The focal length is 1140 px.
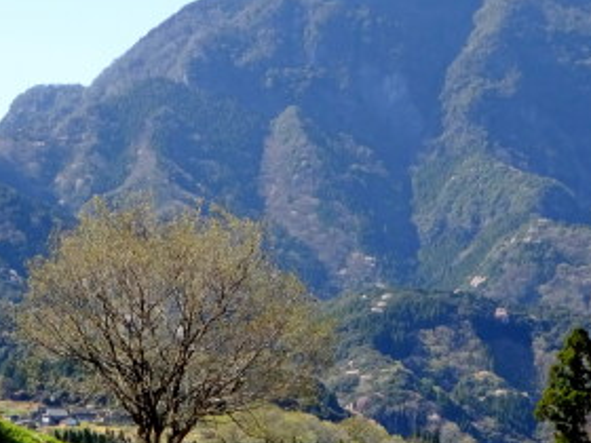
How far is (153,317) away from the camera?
57.0m

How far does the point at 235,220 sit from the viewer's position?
60.8m

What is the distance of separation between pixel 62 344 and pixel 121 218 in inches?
288

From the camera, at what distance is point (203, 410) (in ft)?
186

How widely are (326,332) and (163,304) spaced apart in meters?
8.95

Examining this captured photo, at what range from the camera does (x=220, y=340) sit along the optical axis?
187 ft

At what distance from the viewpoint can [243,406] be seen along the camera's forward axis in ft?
189

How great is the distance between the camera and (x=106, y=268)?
2242 inches

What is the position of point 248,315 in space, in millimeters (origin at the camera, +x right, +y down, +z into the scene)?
(-2418, 4789, 57781)

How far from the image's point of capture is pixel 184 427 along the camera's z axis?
5638cm

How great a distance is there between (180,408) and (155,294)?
6.07m

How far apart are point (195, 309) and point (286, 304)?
5124mm

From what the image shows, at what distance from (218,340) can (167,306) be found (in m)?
3.16

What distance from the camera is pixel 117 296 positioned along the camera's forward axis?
57132 millimetres

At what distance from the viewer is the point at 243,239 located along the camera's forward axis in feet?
197

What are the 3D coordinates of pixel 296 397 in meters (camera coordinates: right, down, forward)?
(0.05, 9.25, 59.27)

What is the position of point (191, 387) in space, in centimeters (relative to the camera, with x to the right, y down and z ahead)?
(-530, 840, 5740)

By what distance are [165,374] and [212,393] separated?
2522 millimetres
